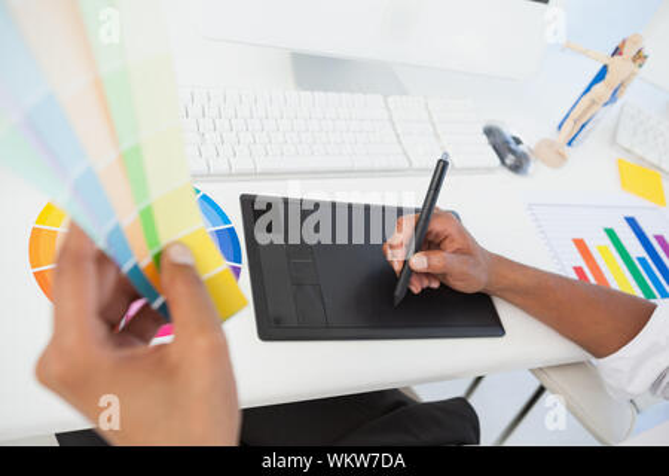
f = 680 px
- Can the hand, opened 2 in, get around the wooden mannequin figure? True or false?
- false
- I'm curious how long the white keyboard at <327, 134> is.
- 14 in
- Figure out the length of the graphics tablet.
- 11 in
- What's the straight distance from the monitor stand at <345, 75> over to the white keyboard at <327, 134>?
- 8 in
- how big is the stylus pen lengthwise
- 6 in
